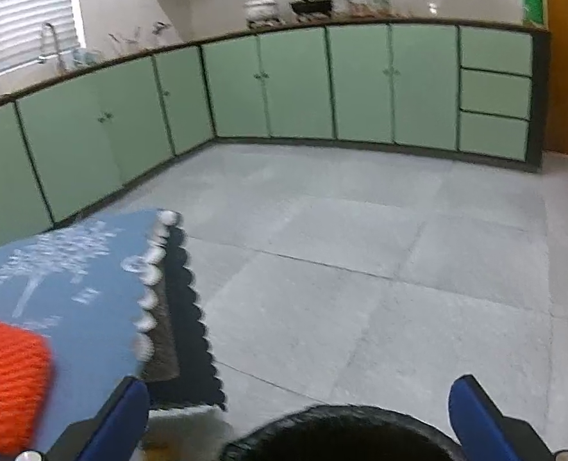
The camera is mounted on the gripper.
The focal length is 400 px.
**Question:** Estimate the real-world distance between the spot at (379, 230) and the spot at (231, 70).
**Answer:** 162 centimetres.

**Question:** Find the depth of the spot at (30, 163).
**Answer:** 161 centimetres.

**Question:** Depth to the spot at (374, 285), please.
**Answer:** 114 centimetres.

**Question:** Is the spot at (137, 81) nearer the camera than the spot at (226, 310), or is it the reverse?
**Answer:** The spot at (226, 310).

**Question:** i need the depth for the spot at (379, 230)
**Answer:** 141 centimetres.

